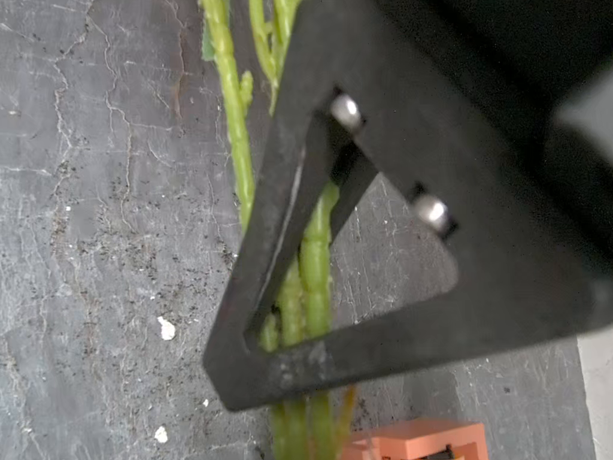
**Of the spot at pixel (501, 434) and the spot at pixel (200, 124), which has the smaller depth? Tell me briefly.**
The nearer one is the spot at pixel (200, 124).

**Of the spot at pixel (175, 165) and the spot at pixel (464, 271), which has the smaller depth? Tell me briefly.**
The nearer one is the spot at pixel (464, 271).

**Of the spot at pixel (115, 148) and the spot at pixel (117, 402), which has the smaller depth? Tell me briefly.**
The nearer one is the spot at pixel (117, 402).

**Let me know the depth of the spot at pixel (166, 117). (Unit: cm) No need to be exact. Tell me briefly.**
Roughly 26 cm from the viewpoint.

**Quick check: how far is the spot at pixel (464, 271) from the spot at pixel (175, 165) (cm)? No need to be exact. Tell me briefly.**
It's about 23 cm.

